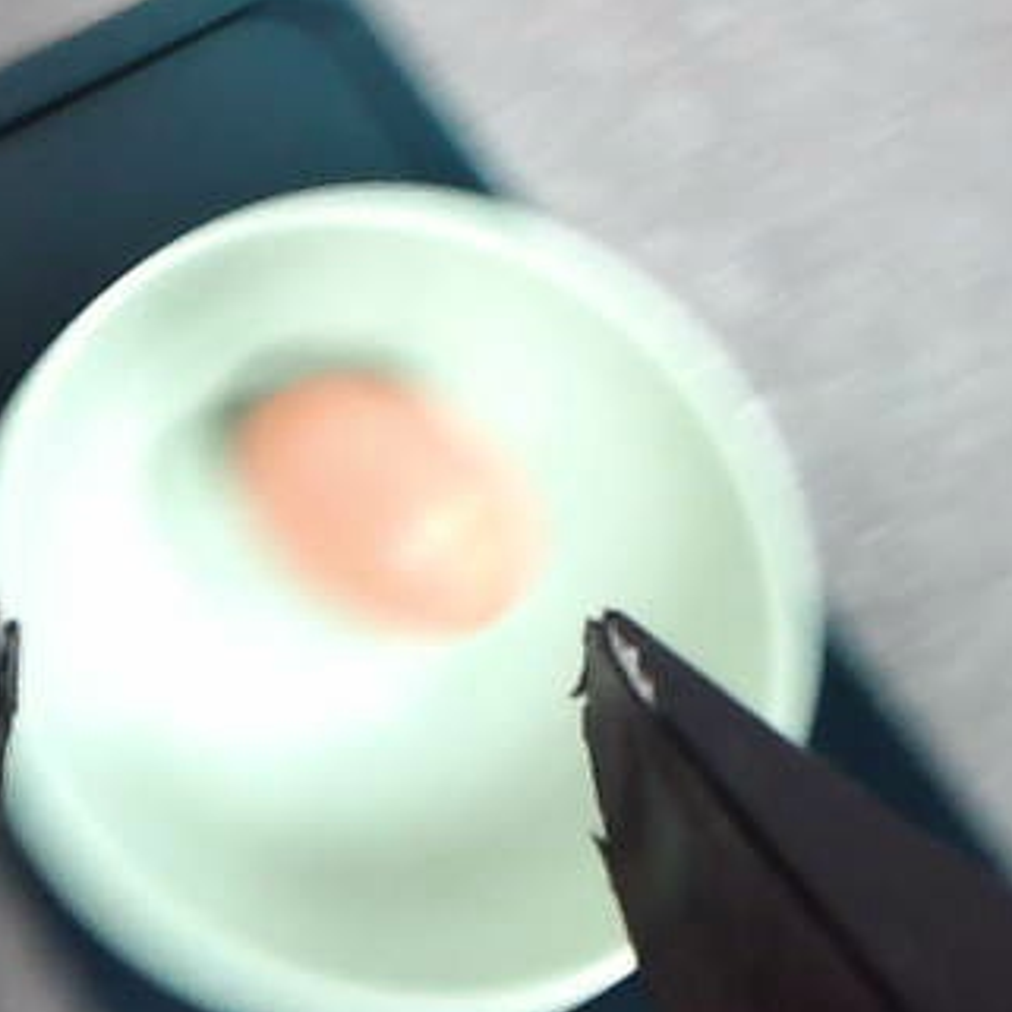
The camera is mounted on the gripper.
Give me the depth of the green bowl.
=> 26.3 centimeters
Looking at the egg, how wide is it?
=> 4.4 centimeters
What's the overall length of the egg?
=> 6.6 centimeters
